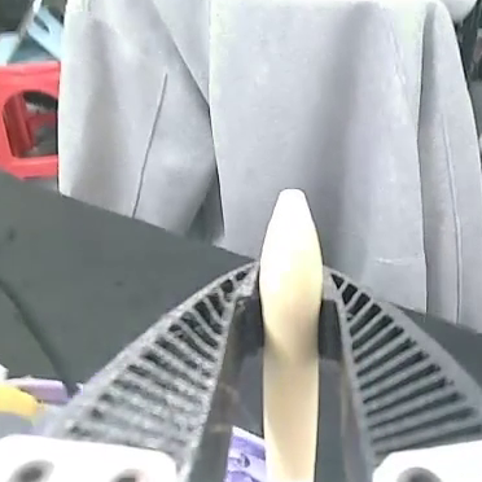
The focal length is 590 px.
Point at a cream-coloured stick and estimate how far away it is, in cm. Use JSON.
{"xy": [290, 253], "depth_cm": 12.3}
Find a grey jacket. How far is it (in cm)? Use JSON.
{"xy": [281, 110], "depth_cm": 70.1}
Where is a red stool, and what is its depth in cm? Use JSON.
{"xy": [20, 97], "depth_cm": 168.8}
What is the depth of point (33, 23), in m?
1.822
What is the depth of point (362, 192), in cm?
73.1
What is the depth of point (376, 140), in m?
0.686
